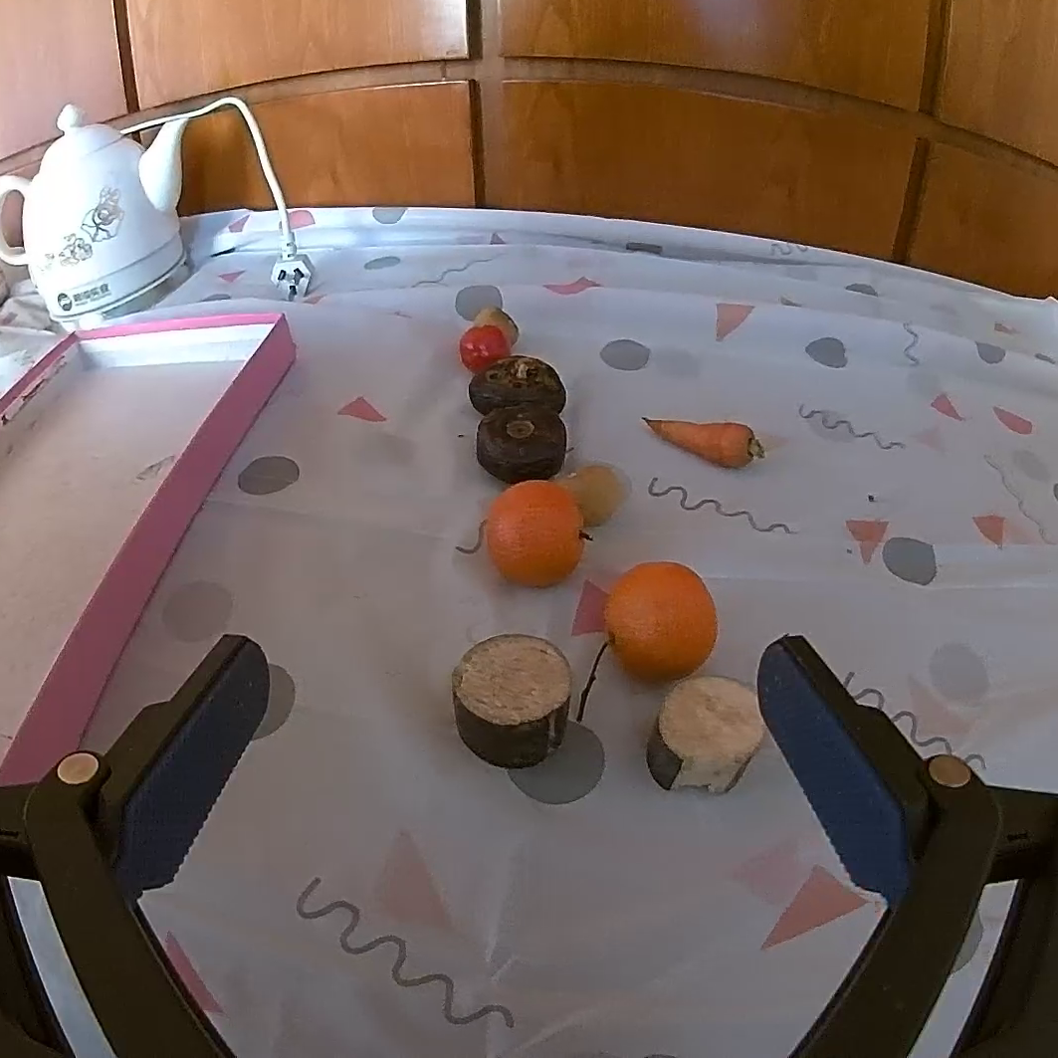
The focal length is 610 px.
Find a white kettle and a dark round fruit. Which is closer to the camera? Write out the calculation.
White kettle: at (102, 233), depth: about 39.1 cm
Dark round fruit: at (516, 381), depth: about 30.0 cm
Compare the depths: 30.0 < 39.1
Closer: dark round fruit
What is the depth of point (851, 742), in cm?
7.0
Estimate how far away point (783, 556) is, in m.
0.239
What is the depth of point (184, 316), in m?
0.383
